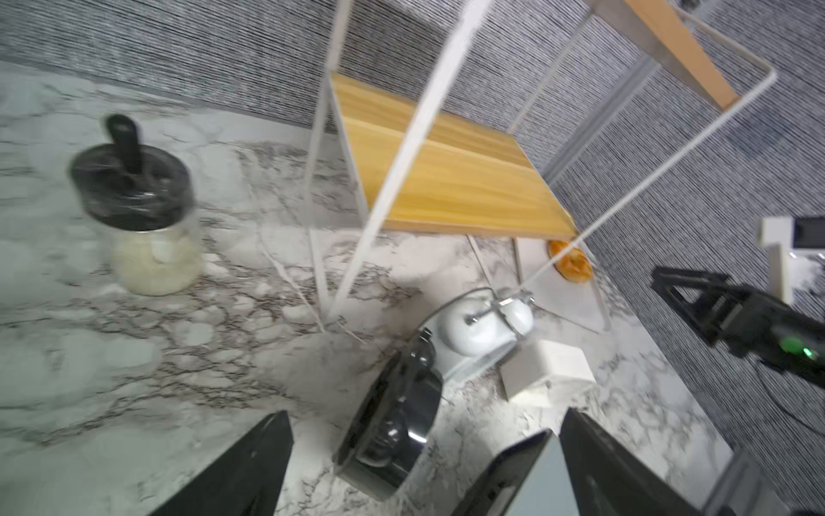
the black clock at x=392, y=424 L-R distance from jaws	2 cm left
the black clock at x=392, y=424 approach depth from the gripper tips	6 cm
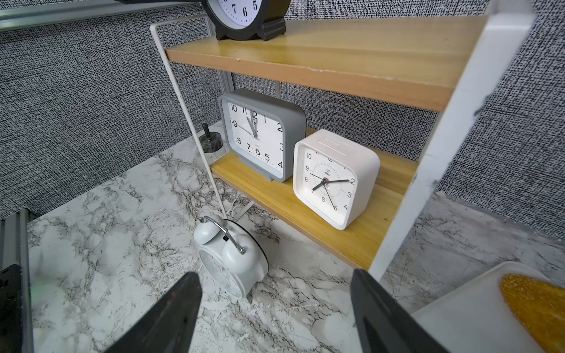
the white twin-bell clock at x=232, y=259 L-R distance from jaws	6 cm left
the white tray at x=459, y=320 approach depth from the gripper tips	11 cm
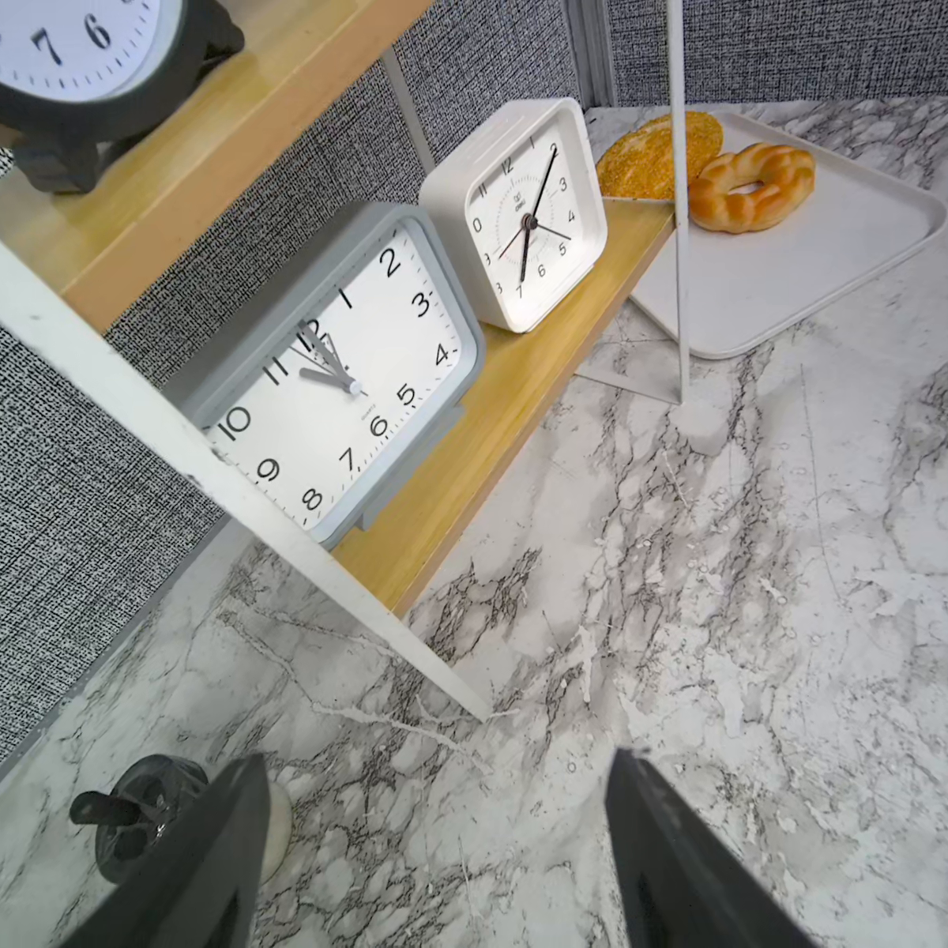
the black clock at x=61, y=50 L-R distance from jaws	11 cm left
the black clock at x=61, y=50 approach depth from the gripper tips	13 cm
